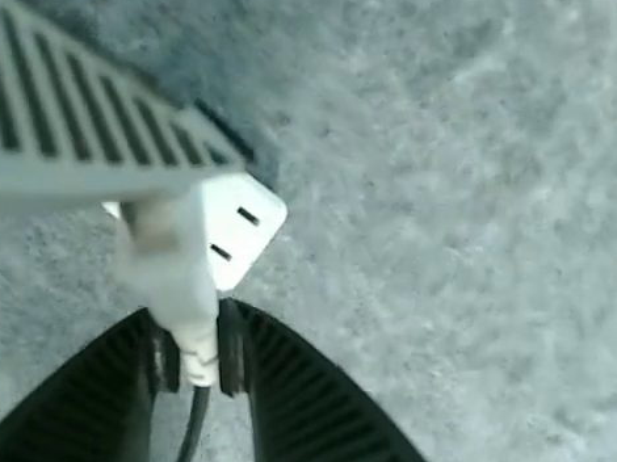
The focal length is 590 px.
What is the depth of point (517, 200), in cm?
18.3
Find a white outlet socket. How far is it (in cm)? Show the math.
Position in the image: (235, 231)
Opposite edges: (240, 174), (251, 266)
Apparent span = √((251 - 240)² + (266 - 174)²) = 93 px
True span ≈ 2.8 cm
Depth = focal length × true span / apparent span = 590 × 2.8 / 93 = 17.8 cm
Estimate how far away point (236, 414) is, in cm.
19.1
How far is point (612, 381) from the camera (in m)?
0.199
